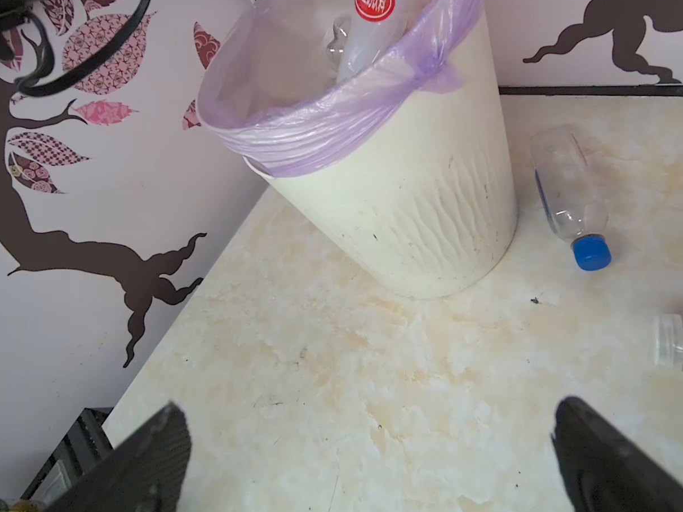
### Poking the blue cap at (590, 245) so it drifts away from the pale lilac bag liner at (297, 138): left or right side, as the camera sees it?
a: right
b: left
b

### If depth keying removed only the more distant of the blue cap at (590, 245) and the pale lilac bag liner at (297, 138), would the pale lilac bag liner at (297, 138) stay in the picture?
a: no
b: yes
b

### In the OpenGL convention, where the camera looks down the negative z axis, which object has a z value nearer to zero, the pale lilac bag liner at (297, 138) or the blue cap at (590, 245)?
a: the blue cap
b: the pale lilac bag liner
b

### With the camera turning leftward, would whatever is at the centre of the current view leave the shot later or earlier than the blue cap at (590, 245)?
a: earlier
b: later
b

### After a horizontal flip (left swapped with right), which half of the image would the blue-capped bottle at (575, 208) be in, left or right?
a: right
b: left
b

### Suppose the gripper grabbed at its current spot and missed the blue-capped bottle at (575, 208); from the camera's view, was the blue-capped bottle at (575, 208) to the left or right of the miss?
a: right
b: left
a

